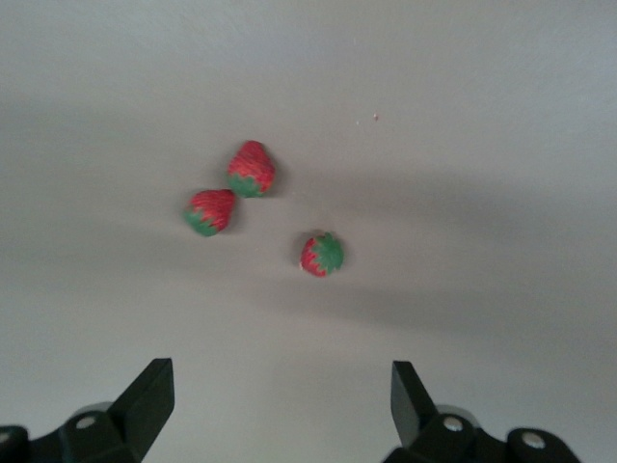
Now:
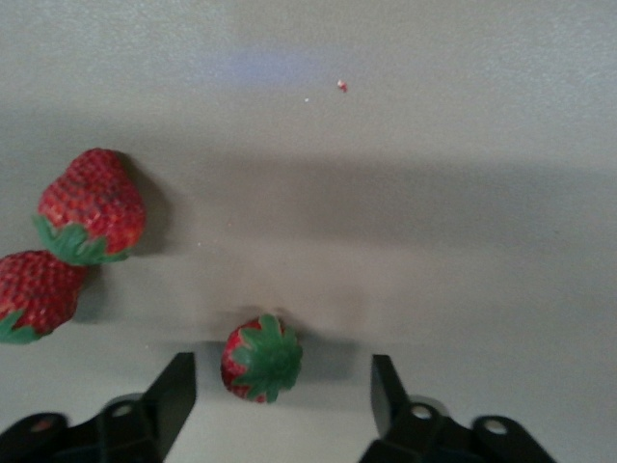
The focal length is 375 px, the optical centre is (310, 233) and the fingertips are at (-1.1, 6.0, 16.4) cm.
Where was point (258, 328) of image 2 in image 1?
[323, 238]
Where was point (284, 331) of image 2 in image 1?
[336, 241]
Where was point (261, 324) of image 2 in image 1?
[325, 236]
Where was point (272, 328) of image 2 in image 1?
[330, 238]
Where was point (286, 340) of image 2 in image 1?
[337, 245]
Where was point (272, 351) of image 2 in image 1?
[331, 248]
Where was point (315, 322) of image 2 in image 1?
[350, 241]
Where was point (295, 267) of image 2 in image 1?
[343, 209]
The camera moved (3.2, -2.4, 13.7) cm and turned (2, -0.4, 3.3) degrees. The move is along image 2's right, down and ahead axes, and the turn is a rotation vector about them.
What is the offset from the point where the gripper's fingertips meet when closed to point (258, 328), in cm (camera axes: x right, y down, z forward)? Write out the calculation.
Same point in image 1: (323, 238)
Lens distortion: small
Without the rotation = (323, 238) rotated by (-2, 0.4, -3.3) degrees = (326, 250)
Disparity in y = 250 − 328 = -78 px
Pixels from centre = 250 − 233 = 17 px
Depth = (focal length × move down − pixels from centre × move ahead) / disparity = (375 × (-2.4) − 17 × 13.7) / (-78) = (-900 − 232.9) / (-78) = -1132.9 / (-78) = 14.5 cm
Right of the camera = (x − centre x) × depth / focal length = (258 − 310) × 14.5 / 375 = -2.0 cm
Down from the camera = (y − centre y) × depth / focal length = (328 − 233) × 14.5 / 375 = 3.7 cm
From the fingertips = (right, down, depth) − fingertips = (-2.0, 3.7, 14.5) − (-1.1, 6.0, 16.4) = (-0.9, -2.3, -1.9) cm
Would closing now pinch that exact spot? no
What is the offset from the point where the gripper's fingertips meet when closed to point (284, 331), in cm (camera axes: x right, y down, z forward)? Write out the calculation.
Same point in image 1: (336, 241)
Lens distortion: small
Without the rotation = (336, 241) rotated by (-2, 0.4, -3.3) degrees = (339, 253)
Disparity in y = 253 − 331 = -78 px
Pixels from centre = 253 − 233 = 20 px
Depth = (focal length × move down − pixels from centre × move ahead) / disparity = (375 × (-2.4) − 20 × 13.7) / (-78) = (-900 − 274) / (-78) = -1174 / (-78) = 15.1 cm
Right of the camera = (x − centre x) × depth / focal length = (284 − 310) × 15.1 / 375 = -1.0 cm
Down from the camera = (y − centre y) × depth / focal length = (331 − 233) × 15.1 / 375 = 3.9 cm
From the fingertips = (right, down, depth) − fingertips = (-1.0, 3.9, 15.1) − (-1.1, 6.0, 16.4) = (0.1, -2.1, -1.3) cm
Would closing now pinch that exact spot? no
